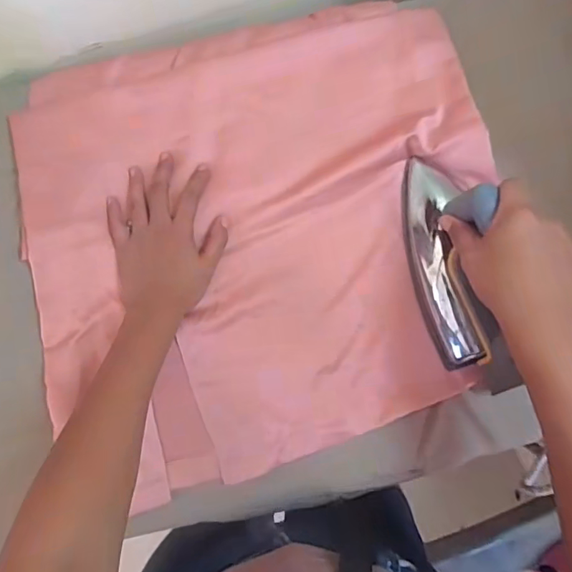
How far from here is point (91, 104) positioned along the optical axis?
0.455 meters

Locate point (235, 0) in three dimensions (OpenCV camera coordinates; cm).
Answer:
(-5.8, -32.7, 50.1)

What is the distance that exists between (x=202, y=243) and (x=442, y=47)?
1.073 ft

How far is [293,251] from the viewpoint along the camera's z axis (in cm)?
46.4

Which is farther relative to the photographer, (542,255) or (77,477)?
(542,255)

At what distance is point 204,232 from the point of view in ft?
1.479

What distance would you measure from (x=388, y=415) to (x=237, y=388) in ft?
0.468

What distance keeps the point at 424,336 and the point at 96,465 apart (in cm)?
32.0

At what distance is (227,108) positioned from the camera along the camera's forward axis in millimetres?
482

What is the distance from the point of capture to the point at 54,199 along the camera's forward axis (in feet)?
1.427

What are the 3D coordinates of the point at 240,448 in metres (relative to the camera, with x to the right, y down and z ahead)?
(-0.045, 0.150, 0.446)

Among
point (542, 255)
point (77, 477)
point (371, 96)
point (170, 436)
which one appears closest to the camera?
point (77, 477)

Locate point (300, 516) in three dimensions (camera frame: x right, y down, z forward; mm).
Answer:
(11, 233, 501)

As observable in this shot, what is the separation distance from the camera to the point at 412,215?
0.482 metres

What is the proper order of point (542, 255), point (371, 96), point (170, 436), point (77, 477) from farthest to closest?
point (371, 96)
point (170, 436)
point (542, 255)
point (77, 477)

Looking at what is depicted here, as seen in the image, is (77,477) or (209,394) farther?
(209,394)

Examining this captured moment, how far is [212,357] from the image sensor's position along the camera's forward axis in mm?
454

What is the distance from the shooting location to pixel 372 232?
0.478m

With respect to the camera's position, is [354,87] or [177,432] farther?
[354,87]

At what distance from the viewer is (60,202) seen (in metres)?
0.436

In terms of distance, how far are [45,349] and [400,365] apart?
346mm

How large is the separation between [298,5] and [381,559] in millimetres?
564

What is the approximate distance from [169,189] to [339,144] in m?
0.182
